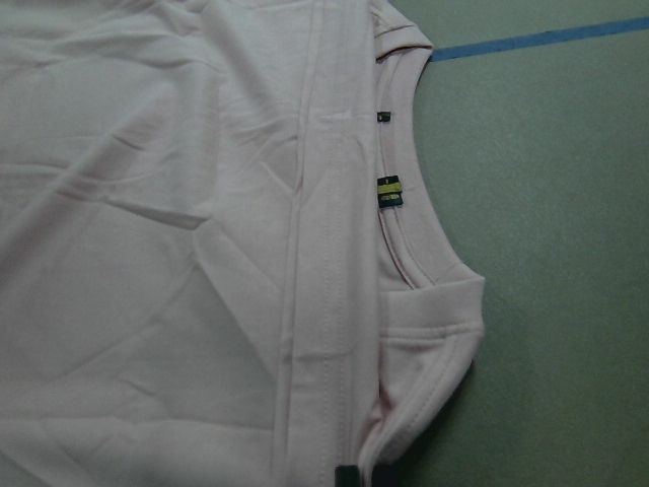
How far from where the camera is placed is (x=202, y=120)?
27.1 centimetres

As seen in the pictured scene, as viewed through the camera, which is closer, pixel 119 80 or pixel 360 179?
pixel 360 179

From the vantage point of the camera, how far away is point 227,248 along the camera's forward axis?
222 mm

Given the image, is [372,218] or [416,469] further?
[372,218]

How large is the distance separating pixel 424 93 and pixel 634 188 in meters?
0.112

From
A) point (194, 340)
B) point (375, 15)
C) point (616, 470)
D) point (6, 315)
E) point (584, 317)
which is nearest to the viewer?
point (616, 470)

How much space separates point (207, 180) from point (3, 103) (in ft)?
0.579

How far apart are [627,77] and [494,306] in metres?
0.148

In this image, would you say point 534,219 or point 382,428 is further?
point 534,219

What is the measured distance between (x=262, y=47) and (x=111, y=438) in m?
0.235

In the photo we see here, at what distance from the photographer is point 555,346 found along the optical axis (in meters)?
0.177

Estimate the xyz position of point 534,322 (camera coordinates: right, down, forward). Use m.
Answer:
(0.081, 0.031, 0.182)

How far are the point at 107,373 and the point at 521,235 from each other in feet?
0.612

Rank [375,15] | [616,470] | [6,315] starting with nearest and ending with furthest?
[616,470] → [6,315] → [375,15]

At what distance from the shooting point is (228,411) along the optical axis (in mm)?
183

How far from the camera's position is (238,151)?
25.3 centimetres

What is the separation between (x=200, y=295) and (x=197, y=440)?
61 millimetres

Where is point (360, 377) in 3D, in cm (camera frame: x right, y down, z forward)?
(1.3, 5.1, 17.7)

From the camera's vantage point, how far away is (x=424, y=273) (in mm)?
200

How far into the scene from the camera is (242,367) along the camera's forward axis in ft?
0.627

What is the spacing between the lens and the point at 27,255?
9.35 inches

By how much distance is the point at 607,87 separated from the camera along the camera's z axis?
23.6 cm

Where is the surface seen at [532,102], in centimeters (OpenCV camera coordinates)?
(10.6, -7.1, 24.0)
